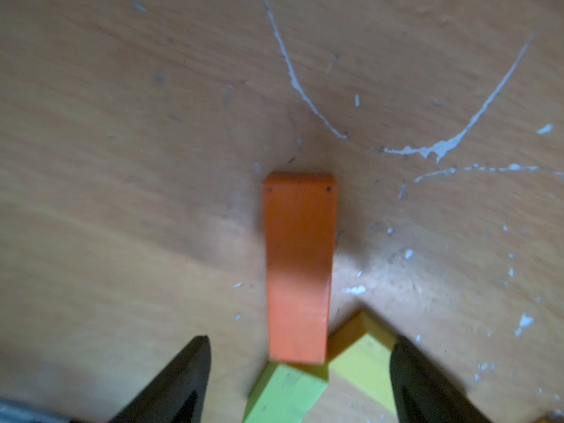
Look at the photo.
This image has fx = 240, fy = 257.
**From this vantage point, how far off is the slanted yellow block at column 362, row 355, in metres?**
0.12 metres.

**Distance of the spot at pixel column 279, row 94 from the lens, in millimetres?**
91 millimetres.

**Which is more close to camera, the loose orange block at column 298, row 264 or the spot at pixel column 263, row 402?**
The loose orange block at column 298, row 264.

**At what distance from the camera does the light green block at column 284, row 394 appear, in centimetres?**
13 centimetres.

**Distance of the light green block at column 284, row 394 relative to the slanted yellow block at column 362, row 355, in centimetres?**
5 centimetres.

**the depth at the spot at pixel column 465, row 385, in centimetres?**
13 centimetres.

